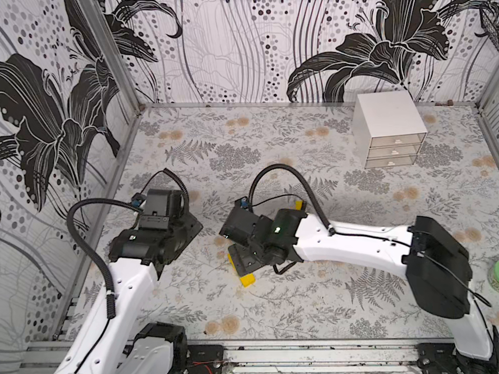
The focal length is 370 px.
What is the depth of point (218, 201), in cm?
100.7
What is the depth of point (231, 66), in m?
1.16
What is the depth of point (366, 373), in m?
0.74
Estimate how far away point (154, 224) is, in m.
0.61
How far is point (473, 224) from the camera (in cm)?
95.2
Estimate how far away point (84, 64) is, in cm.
98.0
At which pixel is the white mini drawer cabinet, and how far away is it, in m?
(389, 130), 0.978 m
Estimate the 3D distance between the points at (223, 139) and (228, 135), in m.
0.02
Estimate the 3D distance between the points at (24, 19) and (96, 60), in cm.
28.7
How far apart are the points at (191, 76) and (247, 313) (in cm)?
73.2
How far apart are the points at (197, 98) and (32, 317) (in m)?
0.74
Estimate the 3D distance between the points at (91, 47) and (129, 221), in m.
0.49
